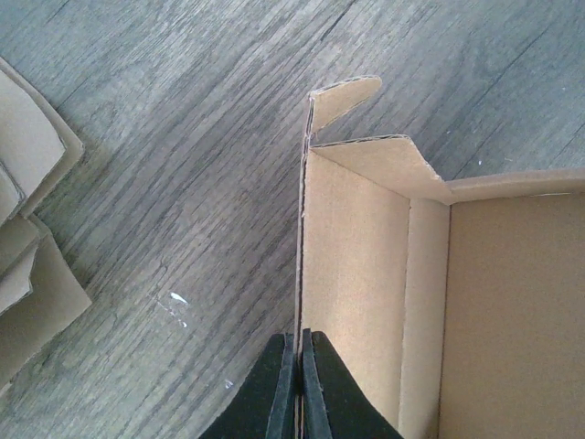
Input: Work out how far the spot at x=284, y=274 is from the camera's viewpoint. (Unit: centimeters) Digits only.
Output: 22.8
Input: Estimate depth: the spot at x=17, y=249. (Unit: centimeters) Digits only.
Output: 22.1
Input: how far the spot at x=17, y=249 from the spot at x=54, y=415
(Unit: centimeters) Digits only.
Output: 10.9
